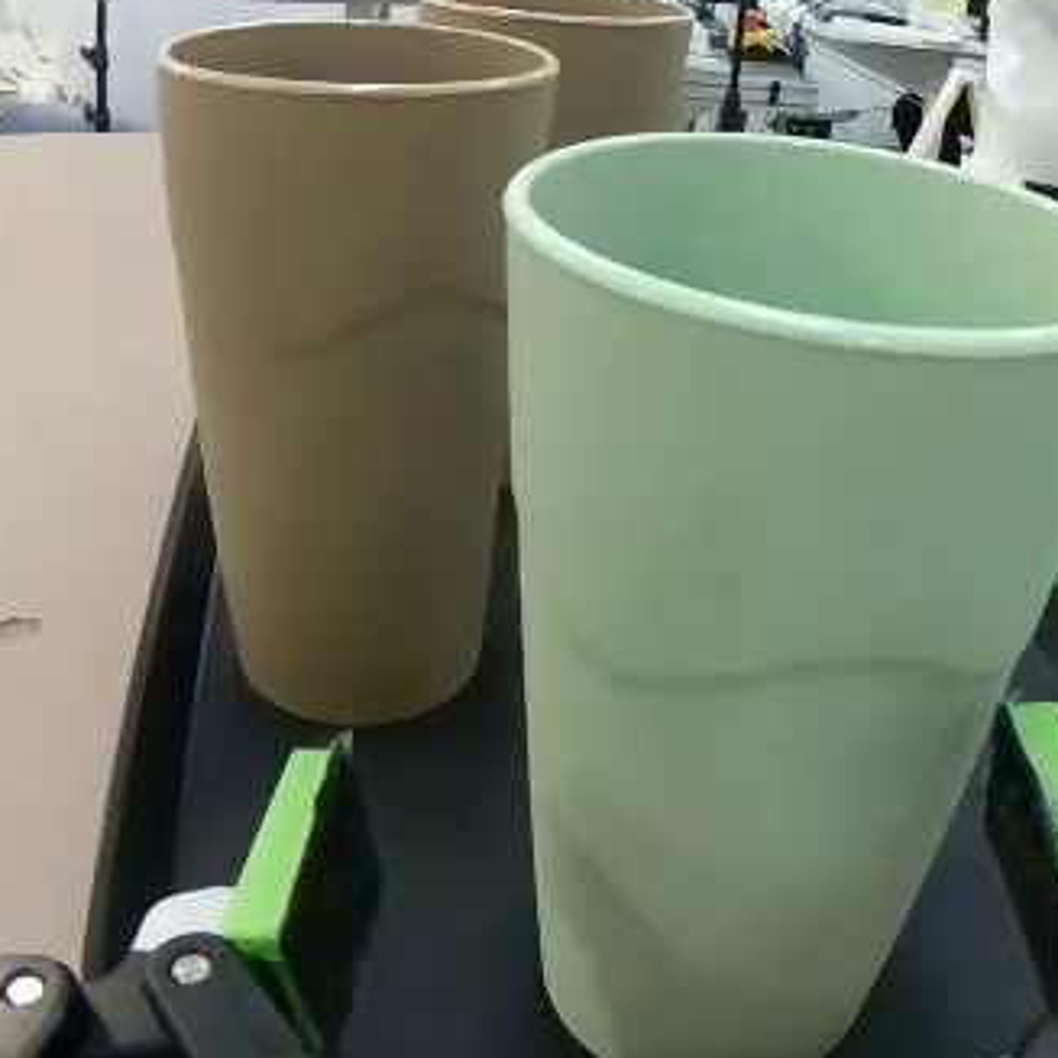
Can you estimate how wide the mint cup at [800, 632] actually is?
Approximately 7.2 cm.

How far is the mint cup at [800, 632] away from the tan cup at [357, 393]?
It comes to 12.7 cm.

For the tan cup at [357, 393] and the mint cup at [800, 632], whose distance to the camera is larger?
The tan cup is the farther one.

